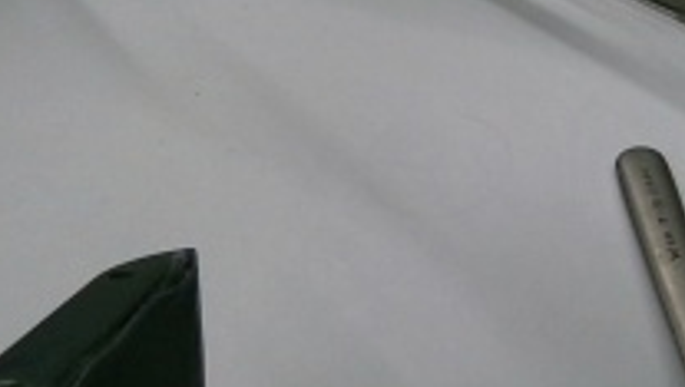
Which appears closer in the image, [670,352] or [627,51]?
[670,352]

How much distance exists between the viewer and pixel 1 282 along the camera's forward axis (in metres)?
0.20

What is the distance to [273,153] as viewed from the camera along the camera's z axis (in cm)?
20.7

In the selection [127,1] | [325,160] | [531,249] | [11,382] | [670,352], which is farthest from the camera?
[127,1]

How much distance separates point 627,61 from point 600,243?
68 mm

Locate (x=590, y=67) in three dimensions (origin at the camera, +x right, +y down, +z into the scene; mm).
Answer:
(73, -37, 206)

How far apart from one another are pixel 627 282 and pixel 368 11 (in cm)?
13.4

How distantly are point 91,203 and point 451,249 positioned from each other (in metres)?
0.10

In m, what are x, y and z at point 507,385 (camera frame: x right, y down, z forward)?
(0.034, 0.040, 0.144)

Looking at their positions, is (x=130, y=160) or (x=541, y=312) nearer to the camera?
(x=541, y=312)

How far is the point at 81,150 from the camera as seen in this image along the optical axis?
8.89 inches

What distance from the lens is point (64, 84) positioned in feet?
0.82

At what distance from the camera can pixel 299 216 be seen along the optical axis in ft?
0.62

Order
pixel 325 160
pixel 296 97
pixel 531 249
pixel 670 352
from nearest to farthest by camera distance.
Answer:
1. pixel 670 352
2. pixel 531 249
3. pixel 325 160
4. pixel 296 97

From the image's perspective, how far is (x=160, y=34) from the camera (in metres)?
0.26

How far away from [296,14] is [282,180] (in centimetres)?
7.9

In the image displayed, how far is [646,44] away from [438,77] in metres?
0.06

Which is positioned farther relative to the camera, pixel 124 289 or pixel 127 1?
pixel 127 1

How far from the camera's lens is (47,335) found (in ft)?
0.23

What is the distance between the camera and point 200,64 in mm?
244

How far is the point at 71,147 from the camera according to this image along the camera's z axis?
0.747 feet

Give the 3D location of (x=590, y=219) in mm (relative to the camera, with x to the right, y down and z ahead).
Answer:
(60, 6, 168)

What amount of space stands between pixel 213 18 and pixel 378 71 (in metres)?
0.07
